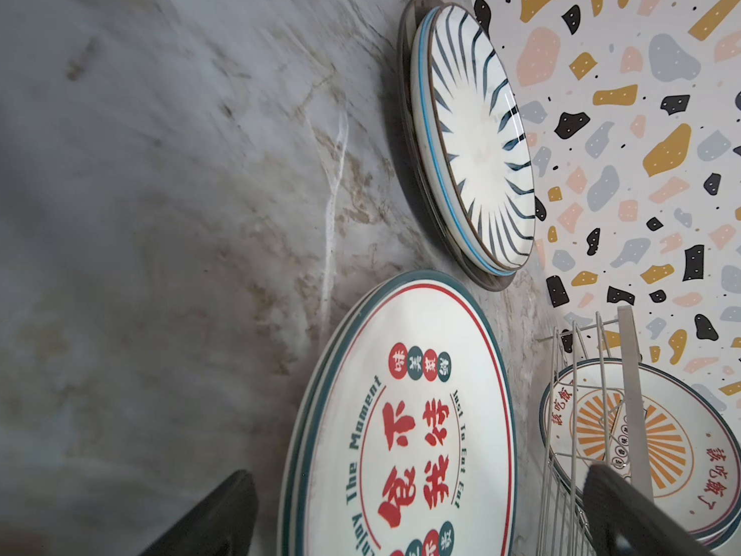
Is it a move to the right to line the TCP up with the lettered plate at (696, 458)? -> yes
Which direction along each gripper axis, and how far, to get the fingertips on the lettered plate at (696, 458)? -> right by 27.6 cm, down by 19.1 cm, forward by 16.4 cm
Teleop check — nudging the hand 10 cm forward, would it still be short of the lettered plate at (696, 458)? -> yes
